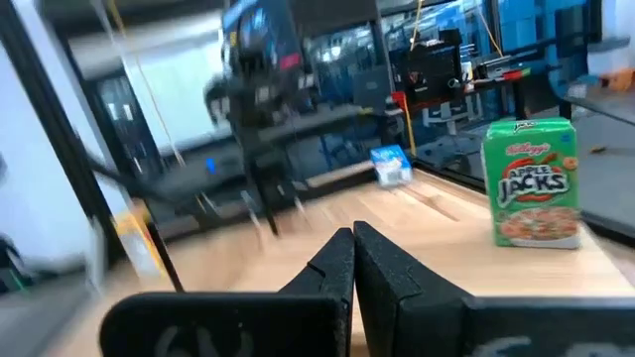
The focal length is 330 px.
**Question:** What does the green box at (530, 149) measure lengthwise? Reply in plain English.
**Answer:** I'd put the green box at (530, 149) at 12.8 centimeters.

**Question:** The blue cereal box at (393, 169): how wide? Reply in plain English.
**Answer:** Best guess: 7.3 centimeters.

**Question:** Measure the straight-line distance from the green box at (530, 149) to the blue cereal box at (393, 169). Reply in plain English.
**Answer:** Close to 41.0 centimeters.

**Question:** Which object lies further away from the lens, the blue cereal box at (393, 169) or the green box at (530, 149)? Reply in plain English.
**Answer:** The blue cereal box is further away.

